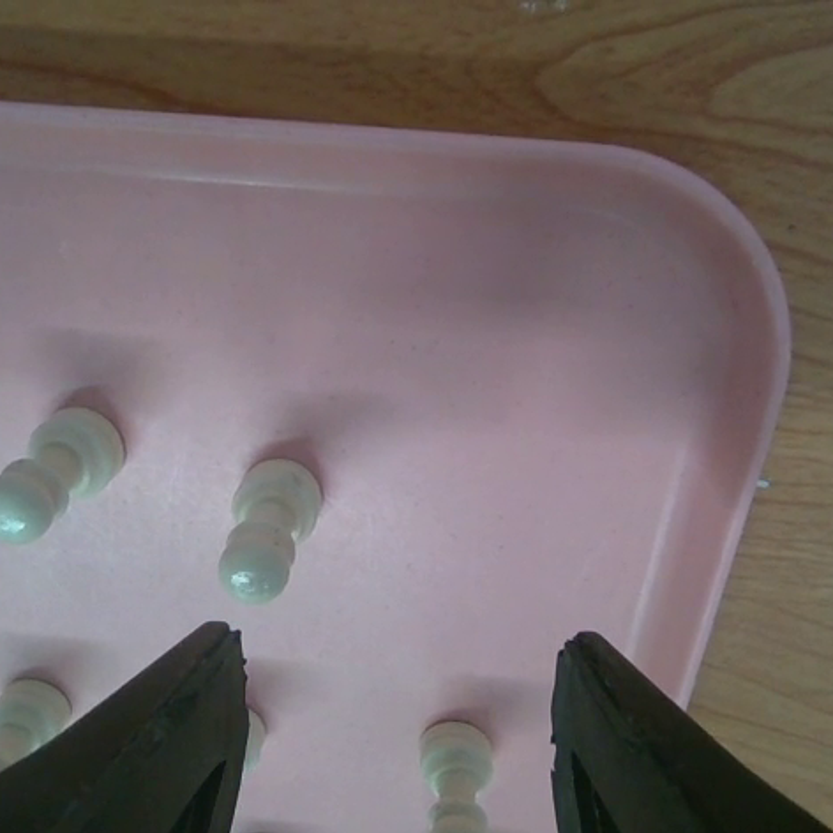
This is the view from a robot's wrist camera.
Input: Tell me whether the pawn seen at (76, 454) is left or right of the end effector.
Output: Left
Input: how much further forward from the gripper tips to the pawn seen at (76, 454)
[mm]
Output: Around 32 mm
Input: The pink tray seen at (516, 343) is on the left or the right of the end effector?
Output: Right
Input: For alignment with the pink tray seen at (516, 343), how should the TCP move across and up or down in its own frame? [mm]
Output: 18 mm to the right, 33 mm up
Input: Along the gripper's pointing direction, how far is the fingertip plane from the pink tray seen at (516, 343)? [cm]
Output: Around 4.0 cm
